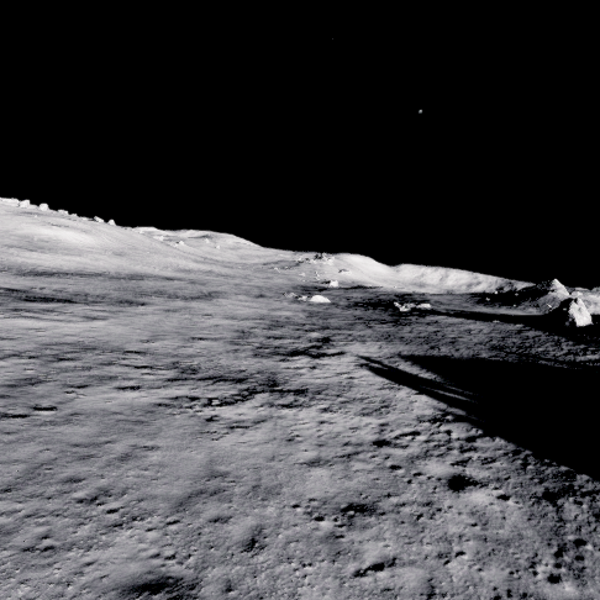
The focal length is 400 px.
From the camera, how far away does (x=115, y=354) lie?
842 inches

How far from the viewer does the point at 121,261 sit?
74209 mm

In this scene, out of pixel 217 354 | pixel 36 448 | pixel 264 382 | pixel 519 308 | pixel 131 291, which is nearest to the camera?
pixel 36 448

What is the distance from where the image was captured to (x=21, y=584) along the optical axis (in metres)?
7.44

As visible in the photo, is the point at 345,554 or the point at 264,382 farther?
the point at 264,382

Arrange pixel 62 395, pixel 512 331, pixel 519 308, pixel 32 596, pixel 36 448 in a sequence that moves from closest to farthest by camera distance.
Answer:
pixel 32 596, pixel 36 448, pixel 62 395, pixel 512 331, pixel 519 308

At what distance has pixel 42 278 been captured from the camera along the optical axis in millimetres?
42720

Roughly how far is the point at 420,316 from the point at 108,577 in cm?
5422

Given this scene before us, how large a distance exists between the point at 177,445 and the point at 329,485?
202 inches

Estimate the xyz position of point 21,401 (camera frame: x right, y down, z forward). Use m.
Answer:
(-10.30, 3.77, 14.11)

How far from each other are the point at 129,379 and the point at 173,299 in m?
27.6

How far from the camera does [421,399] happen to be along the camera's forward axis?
23457 mm

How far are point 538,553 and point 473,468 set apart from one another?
4327mm

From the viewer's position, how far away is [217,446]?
45.9 ft

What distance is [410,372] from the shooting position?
29146mm

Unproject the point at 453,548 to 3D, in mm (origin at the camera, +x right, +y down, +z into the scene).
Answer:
(3912, 6412, 11260)

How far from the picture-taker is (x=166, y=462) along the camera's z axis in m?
12.4

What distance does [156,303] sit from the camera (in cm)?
4020

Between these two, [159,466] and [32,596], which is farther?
[159,466]

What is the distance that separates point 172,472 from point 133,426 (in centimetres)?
309

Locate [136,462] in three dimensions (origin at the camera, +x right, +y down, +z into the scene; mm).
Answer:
(-4984, 4886, 12007)

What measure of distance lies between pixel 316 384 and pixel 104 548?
1536cm

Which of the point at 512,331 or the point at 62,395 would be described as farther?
the point at 512,331
